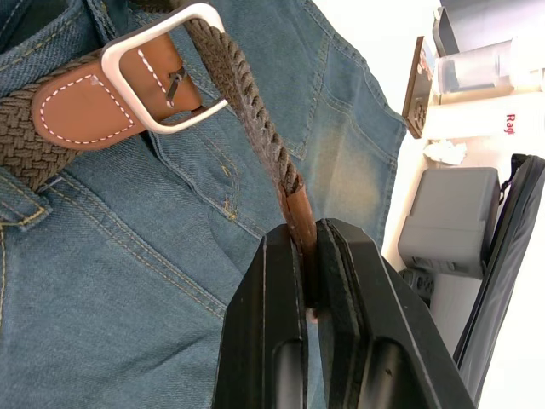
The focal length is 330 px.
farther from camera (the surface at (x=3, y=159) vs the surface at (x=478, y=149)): The surface at (x=478, y=149).
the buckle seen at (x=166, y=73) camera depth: 0.129m.
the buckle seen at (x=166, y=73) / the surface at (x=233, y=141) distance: 0.108m.
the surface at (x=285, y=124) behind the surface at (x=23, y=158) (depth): 0.158m.
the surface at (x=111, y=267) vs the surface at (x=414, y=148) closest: The surface at (x=111, y=267).
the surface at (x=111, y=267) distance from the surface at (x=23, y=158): 0.068m.
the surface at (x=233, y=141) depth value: 0.235m.
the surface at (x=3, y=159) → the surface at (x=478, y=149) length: 0.703m.
